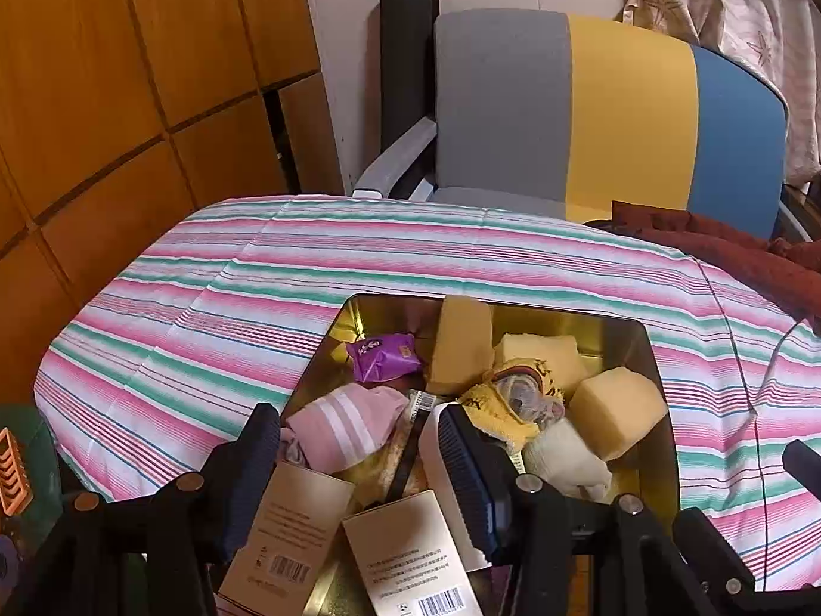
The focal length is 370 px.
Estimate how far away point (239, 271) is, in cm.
47.9
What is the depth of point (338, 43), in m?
1.07
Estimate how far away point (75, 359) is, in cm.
40.0
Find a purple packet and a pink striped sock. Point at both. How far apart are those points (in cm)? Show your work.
Purple packet: at (384, 355), depth: about 29.6 cm
Pink striped sock: at (344, 424), depth: about 24.2 cm
Offset across the image: about 5.1 cm
Depth offset = 29.6 - 24.2 = 5.4 cm
Straight-line distance = sqrt(offset across the image^2 + depth offset^2) = sqrt(5.1^2 + 5.4^2) = 7.4 cm
